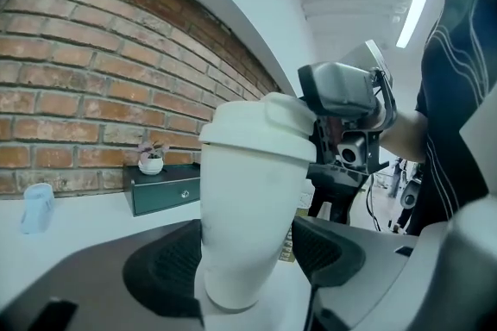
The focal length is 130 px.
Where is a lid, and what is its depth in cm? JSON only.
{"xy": [261, 132], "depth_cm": 5.7}
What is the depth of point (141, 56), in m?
0.252
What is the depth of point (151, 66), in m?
0.284
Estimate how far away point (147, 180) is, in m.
0.242
